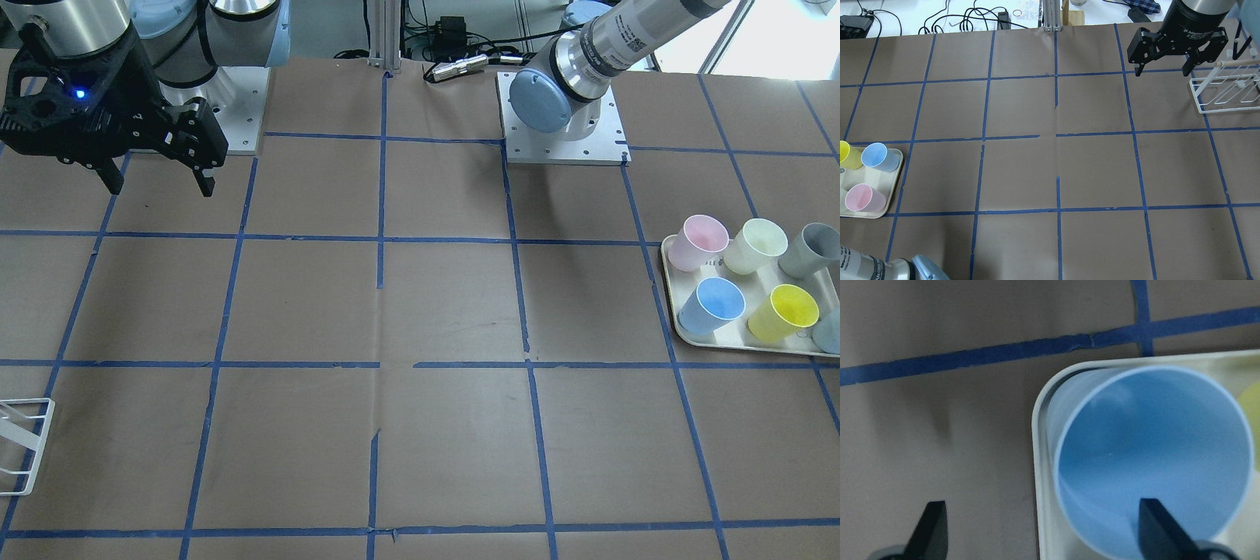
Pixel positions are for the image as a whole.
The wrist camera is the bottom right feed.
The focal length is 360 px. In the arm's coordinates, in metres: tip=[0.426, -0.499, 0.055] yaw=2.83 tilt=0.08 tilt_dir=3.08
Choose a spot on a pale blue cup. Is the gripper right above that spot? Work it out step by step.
Pale blue cup: at (1152, 462)
Going straight down, the gripper lands at: (1026, 468)
Error right in the image ≈ 0.061 m
Error up in the image ≈ 0.013 m
Image right, in the arm's axes = (cos(yaw), sin(yaw)) = (cos(2.83), sin(2.83)) = (-0.952, 0.307)
Image up, in the arm's axes = (-sin(yaw), cos(yaw)) = (-0.307, -0.952)
Move = error right · image right + error up · image up = 0.061 · (-0.952, 0.307) + 0.013 · (-0.307, -0.952) = (-0.062, 0.006) m
Goal = tip + move = (0.426, -0.499) + (-0.062, 0.006) = (0.364, -0.493) m
Length of the move = √((-0.062)² + 0.006²) = 0.062 m
Lined up (within 0.02 m)? 0.062 ≥ 0.02, so no
